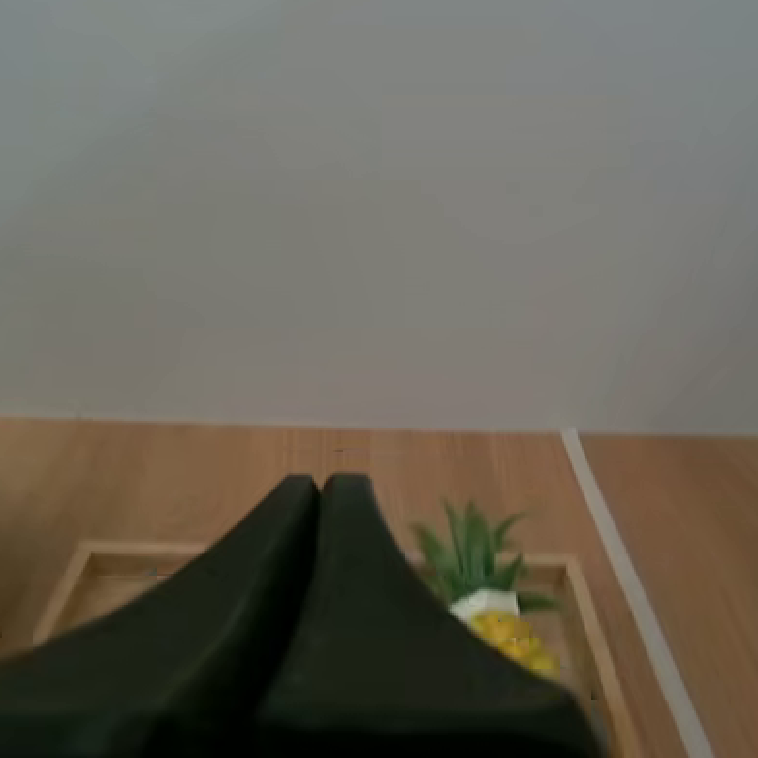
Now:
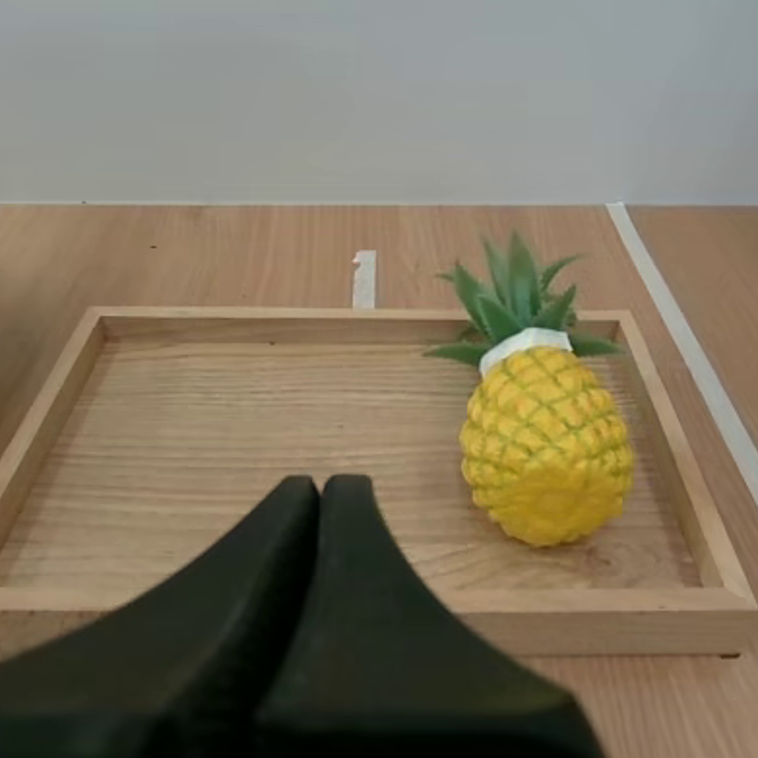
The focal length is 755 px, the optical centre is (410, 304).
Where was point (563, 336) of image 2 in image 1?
[512, 597]
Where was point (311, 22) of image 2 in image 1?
[299, 273]
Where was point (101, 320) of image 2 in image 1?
[92, 557]
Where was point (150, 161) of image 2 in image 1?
[144, 383]
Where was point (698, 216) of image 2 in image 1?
[644, 446]
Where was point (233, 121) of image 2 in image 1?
[224, 351]
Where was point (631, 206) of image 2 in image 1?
[582, 433]
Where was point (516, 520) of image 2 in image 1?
out of view
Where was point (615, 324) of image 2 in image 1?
[562, 571]
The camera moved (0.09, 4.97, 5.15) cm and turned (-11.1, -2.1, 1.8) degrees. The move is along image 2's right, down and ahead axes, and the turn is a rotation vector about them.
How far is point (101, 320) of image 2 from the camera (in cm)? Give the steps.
In image 1: (92, 557)
Lens distortion: small
Without the rotation = (92, 557) rotated by (11.1, 2.1, -1.8) degrees = (143, 409)
Disparity in y = 409 - 320 = 89 px
Pixels from centre = 409 - 304 = 105 px
Depth = (focal length · move down - pixels from centre · move ahead) / disparity = (755 · 4.97 - 105 · 5.15) / 89 = (3752.35 - 540.75) / 89 = 3211.6 / 89 = 36.1 cm
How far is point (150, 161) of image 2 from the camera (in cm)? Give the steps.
In image 1: (144, 383)
Lens distortion: small
Without the rotation = (144, 383) rotated by (11.1, 2.1, -1.8) degrees = (176, 244)
Disparity in y = 244 - 161 = 83 px
Pixels from centre = 244 - 304 = -60 px
Depth = (focal length · move down - pixels from centre · move ahead) / disparity = (755 · 4.97 - (-60) · 5.15) / 83 = (3752.35 - (-309)) / 83 = 4061.35 / 83 = 48.9 cm
